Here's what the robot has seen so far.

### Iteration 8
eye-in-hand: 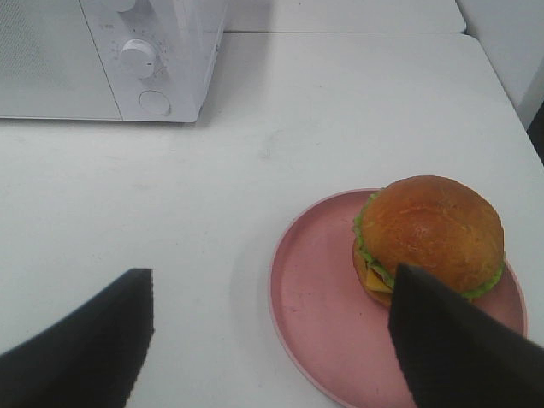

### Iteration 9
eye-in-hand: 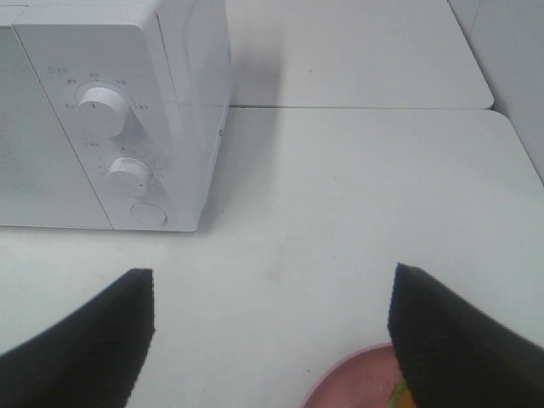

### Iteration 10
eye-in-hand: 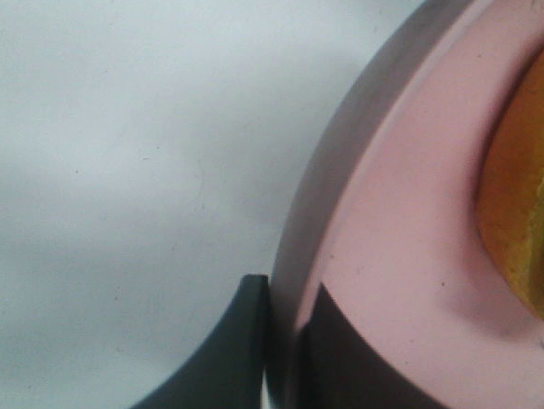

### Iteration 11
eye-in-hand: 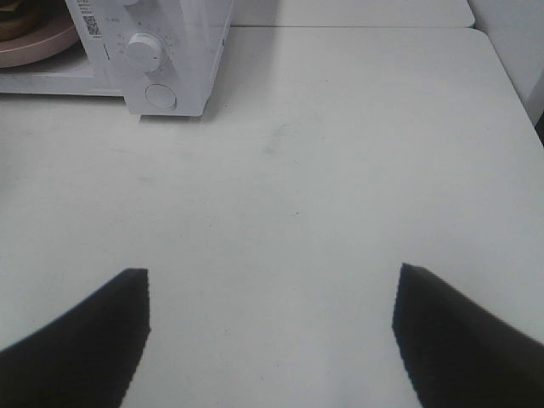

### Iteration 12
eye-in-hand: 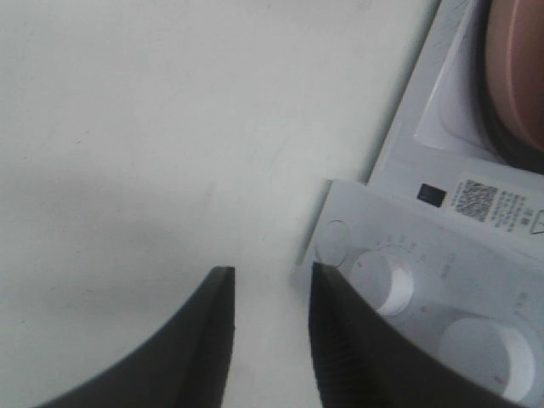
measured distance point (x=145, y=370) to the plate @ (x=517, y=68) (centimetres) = 34.9
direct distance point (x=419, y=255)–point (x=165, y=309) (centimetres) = 18.9
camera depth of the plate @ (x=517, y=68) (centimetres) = 32.4
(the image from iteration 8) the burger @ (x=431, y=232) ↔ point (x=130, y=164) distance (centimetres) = 34.9
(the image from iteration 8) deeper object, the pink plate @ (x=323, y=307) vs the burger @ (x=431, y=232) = pink plate
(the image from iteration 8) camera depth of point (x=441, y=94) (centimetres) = 58.0
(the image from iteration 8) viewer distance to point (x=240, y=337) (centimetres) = 37.0
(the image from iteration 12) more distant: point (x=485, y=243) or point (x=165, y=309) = point (x=165, y=309)
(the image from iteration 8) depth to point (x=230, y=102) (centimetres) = 57.4
